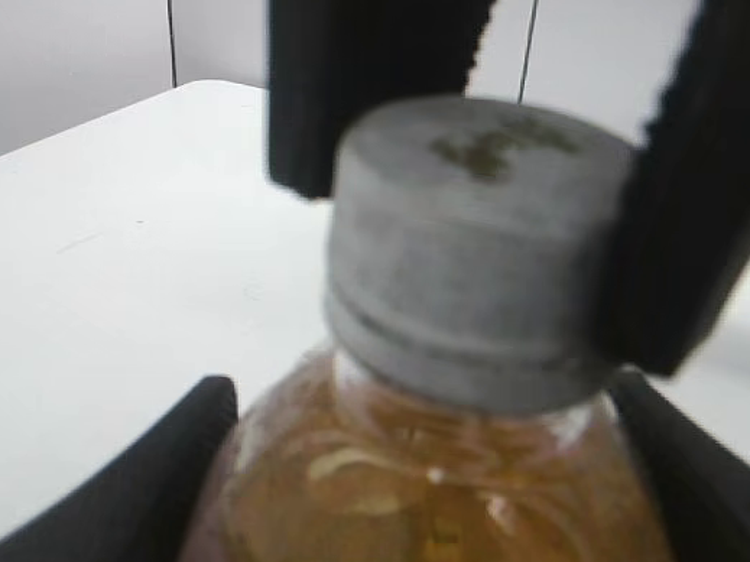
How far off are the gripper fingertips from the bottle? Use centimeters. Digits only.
4.5
